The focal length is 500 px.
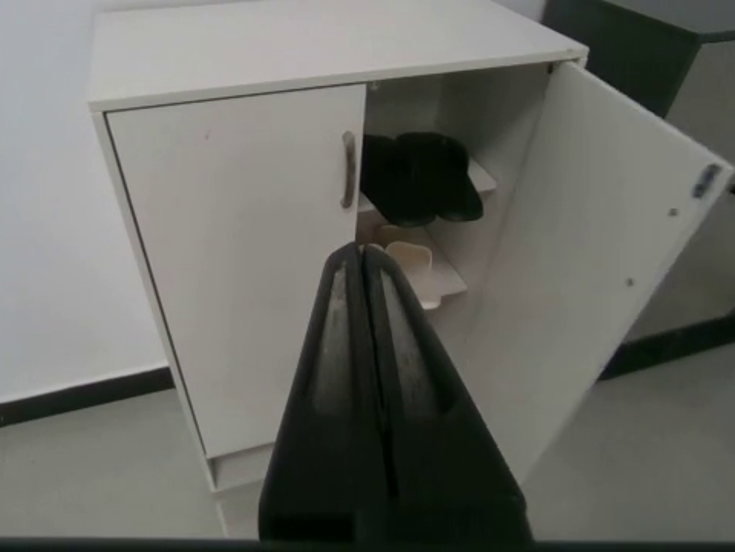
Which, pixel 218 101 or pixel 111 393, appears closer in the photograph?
pixel 218 101

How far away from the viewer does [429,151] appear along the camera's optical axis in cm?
68.1

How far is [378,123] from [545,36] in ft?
0.983

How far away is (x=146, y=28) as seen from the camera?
0.485 metres

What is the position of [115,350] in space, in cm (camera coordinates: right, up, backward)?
(-46.1, -13.6, -87.6)

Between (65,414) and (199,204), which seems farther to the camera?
(65,414)

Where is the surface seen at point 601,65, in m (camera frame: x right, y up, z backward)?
(0.303, 0.275, -0.690)

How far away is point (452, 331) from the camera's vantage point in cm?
88.9

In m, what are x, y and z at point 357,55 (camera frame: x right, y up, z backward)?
(-0.010, 0.195, -0.450)

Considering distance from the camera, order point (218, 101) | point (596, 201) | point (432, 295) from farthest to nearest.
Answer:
point (432, 295), point (596, 201), point (218, 101)

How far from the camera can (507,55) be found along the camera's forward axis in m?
0.478

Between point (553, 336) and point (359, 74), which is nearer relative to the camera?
point (359, 74)

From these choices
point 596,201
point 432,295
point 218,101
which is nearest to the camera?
point 218,101

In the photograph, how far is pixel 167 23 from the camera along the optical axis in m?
0.496

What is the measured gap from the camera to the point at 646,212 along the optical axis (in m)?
0.502

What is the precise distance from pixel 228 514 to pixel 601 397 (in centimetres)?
77.9

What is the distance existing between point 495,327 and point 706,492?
0.586m

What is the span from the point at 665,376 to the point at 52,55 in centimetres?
126.9

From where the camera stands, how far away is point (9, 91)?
55.9cm

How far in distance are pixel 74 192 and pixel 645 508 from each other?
1.093 meters

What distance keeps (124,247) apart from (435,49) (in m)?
0.541

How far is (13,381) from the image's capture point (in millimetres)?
836

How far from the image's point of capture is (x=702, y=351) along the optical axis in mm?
1222
